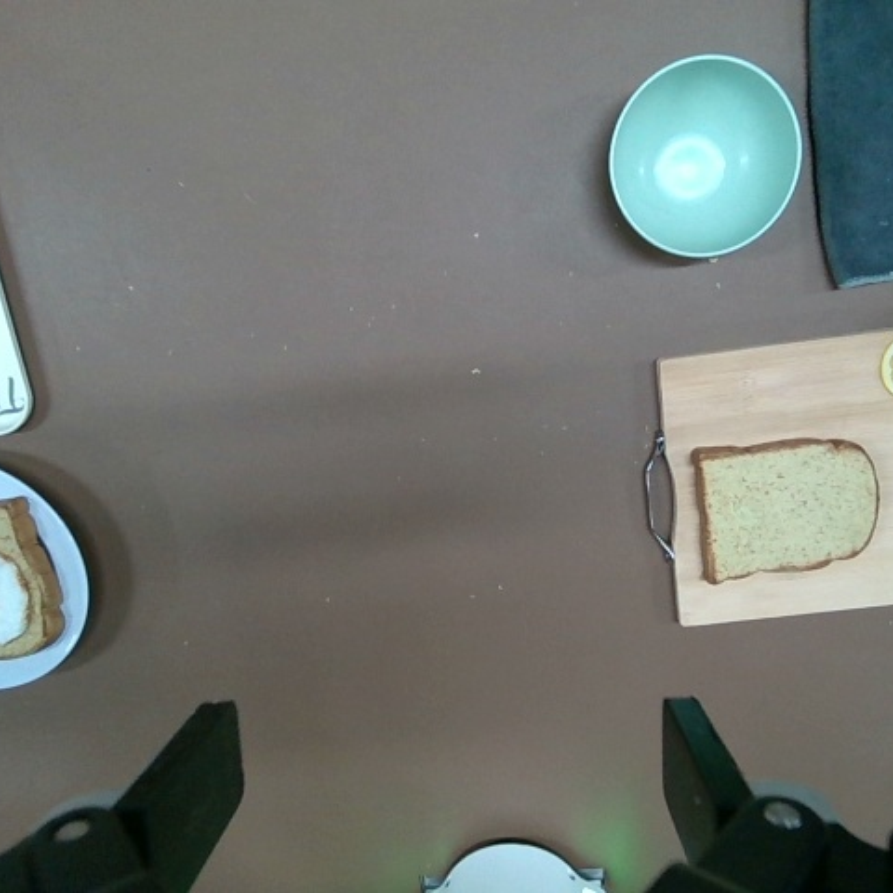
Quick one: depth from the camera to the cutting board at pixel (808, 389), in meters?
0.582 meters
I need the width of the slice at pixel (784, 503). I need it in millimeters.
153 millimeters
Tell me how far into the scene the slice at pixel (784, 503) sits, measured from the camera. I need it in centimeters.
58.9 centimeters
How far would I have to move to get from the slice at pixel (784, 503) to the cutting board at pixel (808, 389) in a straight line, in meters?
0.094 meters
